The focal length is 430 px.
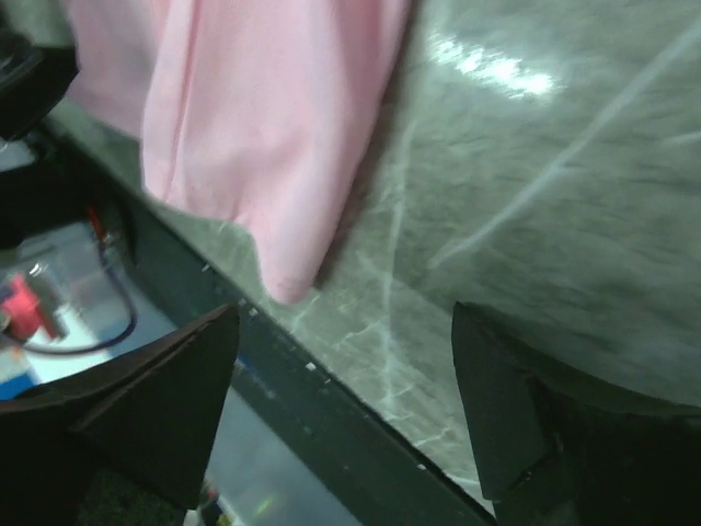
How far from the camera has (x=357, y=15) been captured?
11.4cm

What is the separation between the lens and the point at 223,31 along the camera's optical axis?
0.15 meters

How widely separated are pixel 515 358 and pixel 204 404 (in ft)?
0.26

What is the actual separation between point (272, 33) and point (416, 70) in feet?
0.18

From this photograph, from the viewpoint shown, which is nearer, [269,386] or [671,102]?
[671,102]

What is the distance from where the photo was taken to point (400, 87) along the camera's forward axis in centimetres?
12.7

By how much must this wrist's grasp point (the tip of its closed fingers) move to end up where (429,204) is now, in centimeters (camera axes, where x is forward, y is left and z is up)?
(-1.1, -2.8, 3.7)

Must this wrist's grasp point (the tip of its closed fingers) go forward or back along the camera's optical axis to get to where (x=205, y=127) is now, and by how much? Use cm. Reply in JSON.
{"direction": "forward", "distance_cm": 2.8}

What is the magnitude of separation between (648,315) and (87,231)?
56.7 centimetres

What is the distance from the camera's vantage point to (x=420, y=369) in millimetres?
180

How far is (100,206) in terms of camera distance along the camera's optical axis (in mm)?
377

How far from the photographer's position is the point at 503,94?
10.7 cm

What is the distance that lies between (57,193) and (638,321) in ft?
1.41

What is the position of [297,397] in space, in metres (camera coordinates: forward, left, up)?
(0.274, 0.040, -0.087)

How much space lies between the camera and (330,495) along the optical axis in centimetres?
31.6

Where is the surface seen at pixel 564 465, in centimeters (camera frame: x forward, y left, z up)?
(6.5, -3.1, -3.1)

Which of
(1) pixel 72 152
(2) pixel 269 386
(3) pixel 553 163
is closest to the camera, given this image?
(3) pixel 553 163

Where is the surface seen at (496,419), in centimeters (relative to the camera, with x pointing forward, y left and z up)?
(9.7, -3.1, -3.6)

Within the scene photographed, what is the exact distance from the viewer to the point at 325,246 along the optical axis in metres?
0.17

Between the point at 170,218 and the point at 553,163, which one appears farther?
the point at 170,218

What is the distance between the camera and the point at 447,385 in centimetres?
17.1

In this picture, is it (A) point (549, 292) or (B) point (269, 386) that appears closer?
(A) point (549, 292)

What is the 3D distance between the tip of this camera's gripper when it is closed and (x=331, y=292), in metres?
0.05

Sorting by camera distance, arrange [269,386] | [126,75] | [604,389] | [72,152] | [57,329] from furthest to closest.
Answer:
1. [57,329]
2. [72,152]
3. [269,386]
4. [126,75]
5. [604,389]

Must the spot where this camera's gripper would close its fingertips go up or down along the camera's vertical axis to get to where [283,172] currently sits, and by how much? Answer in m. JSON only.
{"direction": "up", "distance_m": 0.053}

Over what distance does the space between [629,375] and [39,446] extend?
0.13 m

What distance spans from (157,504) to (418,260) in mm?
103
